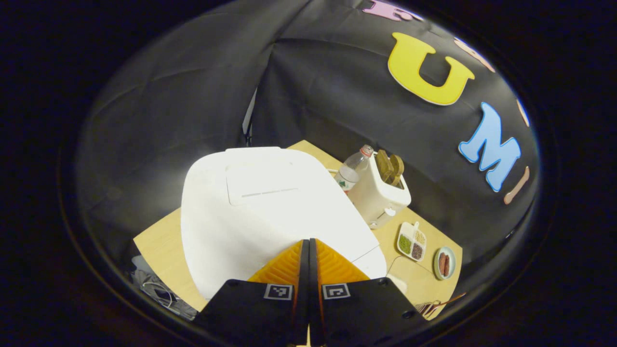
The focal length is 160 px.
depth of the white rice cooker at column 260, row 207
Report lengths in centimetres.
approximately 18.4 cm
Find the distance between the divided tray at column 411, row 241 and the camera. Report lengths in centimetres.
approximately 44.7 cm
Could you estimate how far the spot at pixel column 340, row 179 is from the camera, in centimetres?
approximately 44.3 cm
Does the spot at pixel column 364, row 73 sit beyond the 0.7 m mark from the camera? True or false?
false
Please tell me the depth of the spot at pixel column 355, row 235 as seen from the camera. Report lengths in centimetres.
approximately 18.0 cm
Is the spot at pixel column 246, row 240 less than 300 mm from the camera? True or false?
true
